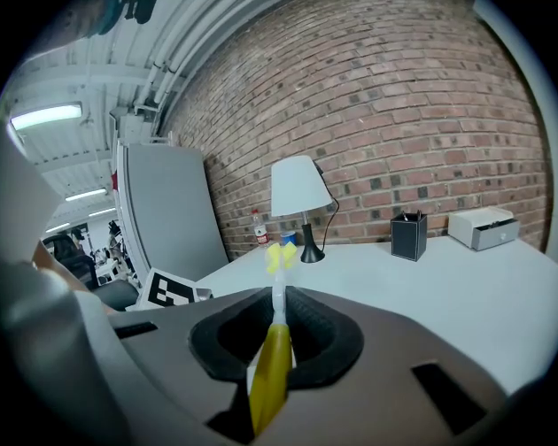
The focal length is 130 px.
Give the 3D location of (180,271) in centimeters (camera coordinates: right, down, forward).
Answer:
(-56.4, 27.7, 64.3)

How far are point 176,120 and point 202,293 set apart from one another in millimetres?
1913

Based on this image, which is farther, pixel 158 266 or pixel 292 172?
pixel 158 266

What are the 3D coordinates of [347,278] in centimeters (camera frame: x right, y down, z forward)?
(18.4, 15.0, 32.2)

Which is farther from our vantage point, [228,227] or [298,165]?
[228,227]

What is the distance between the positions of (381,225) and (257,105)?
836 mm

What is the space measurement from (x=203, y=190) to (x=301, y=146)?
2.247ft

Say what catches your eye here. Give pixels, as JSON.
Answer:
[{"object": "brush handle", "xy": [271, 355]}]

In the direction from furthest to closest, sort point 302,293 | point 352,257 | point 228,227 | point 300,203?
1. point 228,227
2. point 352,257
3. point 300,203
4. point 302,293

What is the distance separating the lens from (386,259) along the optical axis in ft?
1.103

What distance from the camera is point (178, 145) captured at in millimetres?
1126

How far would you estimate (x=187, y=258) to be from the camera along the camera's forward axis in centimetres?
69.0

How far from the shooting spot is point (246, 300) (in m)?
0.080

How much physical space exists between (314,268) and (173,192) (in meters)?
0.838

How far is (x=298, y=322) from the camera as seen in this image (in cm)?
8.3

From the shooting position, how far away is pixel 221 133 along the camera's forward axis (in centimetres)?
75.6

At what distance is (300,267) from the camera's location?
447 millimetres

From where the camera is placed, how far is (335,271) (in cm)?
37.1
